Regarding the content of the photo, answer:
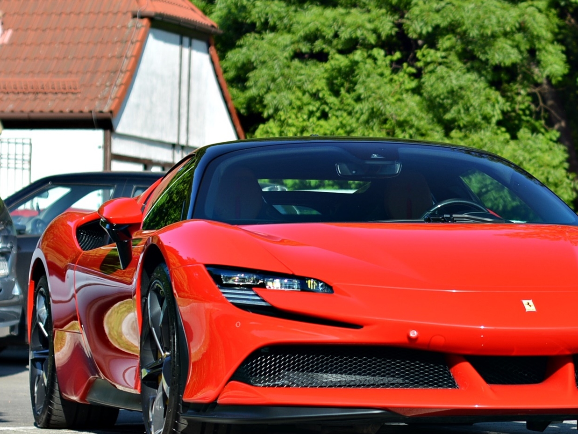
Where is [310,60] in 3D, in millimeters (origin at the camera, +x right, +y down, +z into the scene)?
(535, -3833, 38195)

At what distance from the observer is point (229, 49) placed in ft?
137

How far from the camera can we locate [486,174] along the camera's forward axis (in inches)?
287

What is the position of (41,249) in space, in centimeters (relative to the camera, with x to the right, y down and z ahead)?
(-137, 18, 885)

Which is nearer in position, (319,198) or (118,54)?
(319,198)

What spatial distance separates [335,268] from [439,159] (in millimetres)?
1605

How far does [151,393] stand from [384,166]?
1.47 metres

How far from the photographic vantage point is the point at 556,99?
4180cm

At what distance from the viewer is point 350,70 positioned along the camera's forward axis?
3763 centimetres

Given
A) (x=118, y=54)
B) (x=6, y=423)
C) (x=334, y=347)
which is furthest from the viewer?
(x=118, y=54)

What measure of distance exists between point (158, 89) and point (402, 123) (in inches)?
226

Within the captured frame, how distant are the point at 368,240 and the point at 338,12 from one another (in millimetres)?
31140

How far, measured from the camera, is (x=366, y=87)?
3626 cm

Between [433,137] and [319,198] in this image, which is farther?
[433,137]

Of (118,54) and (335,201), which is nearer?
(335,201)

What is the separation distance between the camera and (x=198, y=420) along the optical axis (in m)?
6.03

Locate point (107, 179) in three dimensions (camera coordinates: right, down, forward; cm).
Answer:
(-172, -35, 1502)

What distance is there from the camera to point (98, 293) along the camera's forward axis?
301 inches

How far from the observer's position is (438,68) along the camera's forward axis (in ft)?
118

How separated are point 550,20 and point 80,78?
12.0 m

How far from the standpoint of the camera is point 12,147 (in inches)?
1345

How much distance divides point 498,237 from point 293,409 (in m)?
1.19

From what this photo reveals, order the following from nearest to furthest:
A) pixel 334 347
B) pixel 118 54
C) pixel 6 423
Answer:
pixel 334 347, pixel 6 423, pixel 118 54
